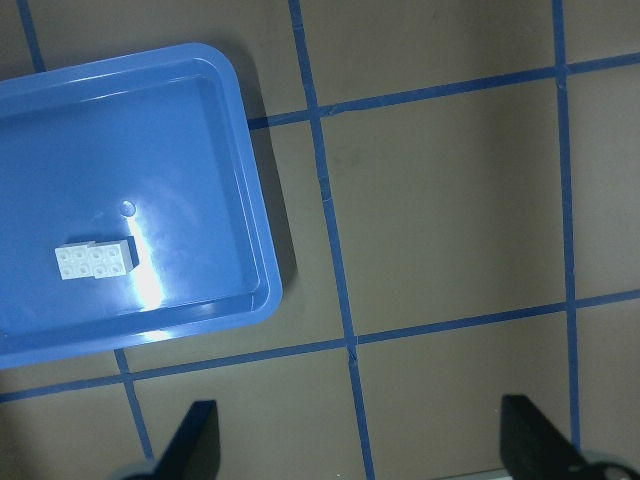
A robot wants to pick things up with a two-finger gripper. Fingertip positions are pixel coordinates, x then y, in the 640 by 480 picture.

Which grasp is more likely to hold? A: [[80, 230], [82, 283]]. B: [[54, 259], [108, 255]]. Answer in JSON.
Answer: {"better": "A", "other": "finger_hits_object"}

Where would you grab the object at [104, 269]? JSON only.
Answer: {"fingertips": [[93, 230], [103, 283]]}

